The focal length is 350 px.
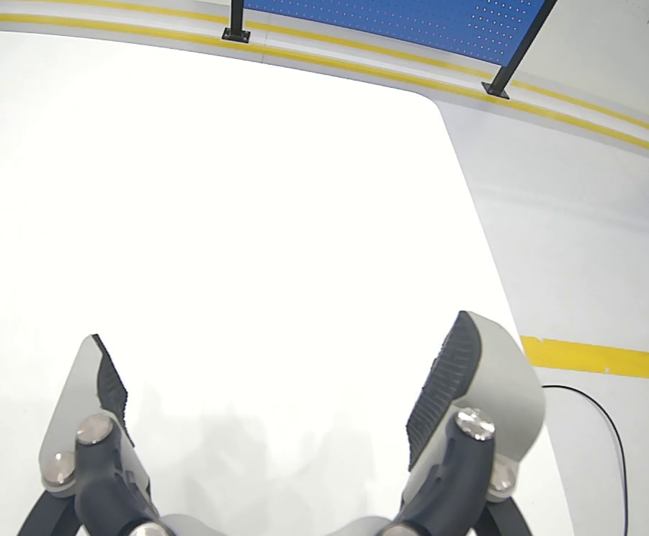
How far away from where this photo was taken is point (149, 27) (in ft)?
4.79

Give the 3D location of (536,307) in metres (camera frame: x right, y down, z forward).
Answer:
(0.689, 0.130, 1.200)

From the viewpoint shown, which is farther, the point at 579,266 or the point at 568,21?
the point at 568,21

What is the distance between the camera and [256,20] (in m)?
1.63

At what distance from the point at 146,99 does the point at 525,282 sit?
129.8 centimetres

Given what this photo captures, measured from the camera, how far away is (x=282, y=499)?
16.1 centimetres

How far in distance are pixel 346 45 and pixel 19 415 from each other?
2.15 metres

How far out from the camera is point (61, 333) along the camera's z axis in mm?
182

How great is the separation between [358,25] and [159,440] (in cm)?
196.9

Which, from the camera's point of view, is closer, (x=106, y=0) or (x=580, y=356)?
(x=580, y=356)

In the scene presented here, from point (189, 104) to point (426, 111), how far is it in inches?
10.55

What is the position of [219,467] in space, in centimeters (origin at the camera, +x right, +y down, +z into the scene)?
(-5.3, 9.9, 16.3)

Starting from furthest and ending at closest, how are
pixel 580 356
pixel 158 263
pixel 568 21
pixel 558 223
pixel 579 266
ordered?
pixel 568 21 > pixel 558 223 > pixel 579 266 > pixel 580 356 > pixel 158 263

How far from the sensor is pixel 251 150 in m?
0.32

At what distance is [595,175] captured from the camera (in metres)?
1.97

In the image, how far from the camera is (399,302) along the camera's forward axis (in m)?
0.25

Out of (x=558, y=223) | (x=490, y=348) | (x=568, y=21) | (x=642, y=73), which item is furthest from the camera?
(x=642, y=73)

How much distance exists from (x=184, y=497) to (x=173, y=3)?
1.94 meters

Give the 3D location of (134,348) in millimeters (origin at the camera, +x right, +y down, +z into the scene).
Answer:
(-110, 46, 187)

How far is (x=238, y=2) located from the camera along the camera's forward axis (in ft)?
4.54

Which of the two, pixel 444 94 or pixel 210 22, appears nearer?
pixel 210 22

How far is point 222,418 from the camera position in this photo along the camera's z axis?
17.7 centimetres

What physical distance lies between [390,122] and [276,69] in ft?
0.49
